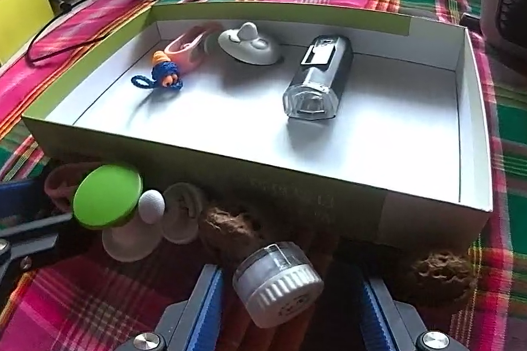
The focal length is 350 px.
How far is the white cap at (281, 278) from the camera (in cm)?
11.1
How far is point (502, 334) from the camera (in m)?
0.107
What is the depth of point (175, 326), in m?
0.084
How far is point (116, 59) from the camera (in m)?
0.228
